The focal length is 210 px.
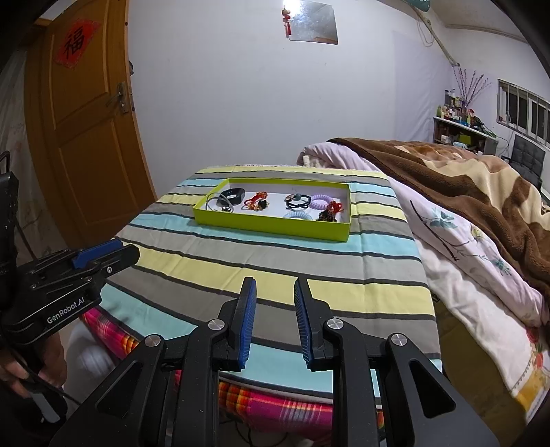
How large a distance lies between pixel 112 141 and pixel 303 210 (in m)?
1.149

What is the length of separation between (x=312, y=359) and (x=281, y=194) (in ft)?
1.357

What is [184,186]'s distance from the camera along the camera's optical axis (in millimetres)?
564

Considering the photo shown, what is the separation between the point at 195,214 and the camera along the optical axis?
1.243 ft

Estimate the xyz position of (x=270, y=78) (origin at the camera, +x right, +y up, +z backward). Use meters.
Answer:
(-0.021, 1.042, -1.172)

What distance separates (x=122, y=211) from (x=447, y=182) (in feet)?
5.457

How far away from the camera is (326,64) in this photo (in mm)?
1167

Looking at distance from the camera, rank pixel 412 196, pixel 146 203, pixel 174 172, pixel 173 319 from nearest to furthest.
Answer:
1. pixel 173 319
2. pixel 412 196
3. pixel 146 203
4. pixel 174 172

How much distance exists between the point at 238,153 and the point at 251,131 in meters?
0.188

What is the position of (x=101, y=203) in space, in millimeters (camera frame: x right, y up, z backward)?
(-1125, 178, -1039)

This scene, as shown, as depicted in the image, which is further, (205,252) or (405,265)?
(205,252)

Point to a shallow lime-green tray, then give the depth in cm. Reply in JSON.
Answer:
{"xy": [272, 225], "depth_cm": 33.9}

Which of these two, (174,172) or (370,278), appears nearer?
(370,278)

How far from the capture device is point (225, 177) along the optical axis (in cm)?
58.6

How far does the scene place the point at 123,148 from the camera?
35.06 inches

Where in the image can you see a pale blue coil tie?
(297, 216)

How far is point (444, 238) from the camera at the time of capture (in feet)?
1.266

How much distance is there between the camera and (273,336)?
0.200 metres

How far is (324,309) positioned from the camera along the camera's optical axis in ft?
0.297

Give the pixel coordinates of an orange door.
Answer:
(86, 138)
